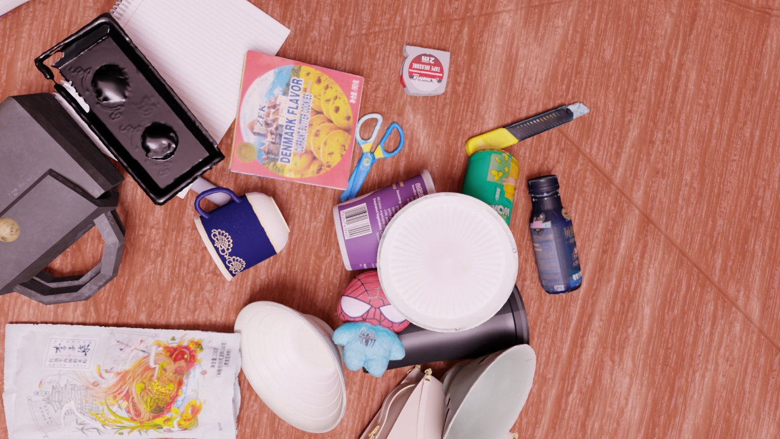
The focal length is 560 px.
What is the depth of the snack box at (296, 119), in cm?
68.2
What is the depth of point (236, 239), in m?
0.616
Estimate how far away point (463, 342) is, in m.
0.665
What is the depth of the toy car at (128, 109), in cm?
61.2
